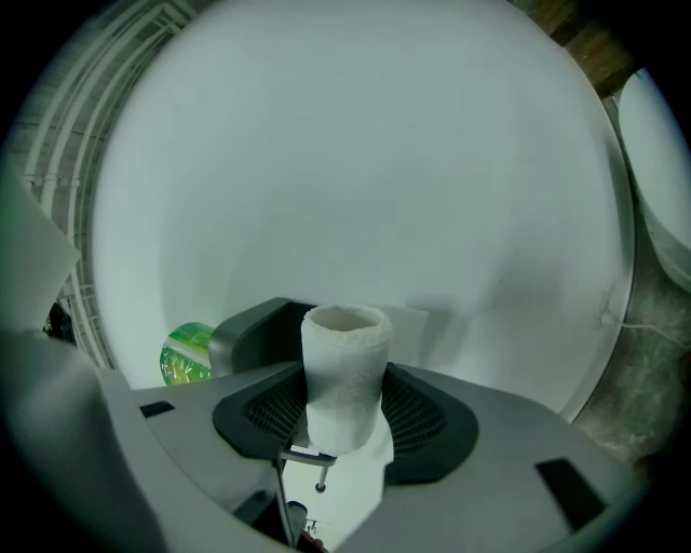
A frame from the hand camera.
The distance between the lens and the thin white old roll at 343,372 is 2.7 inches.
Point 309,172 has a depth from the camera of 5.5 inches.
Measured from the camera, point 293,185 is 5.6 inches away.
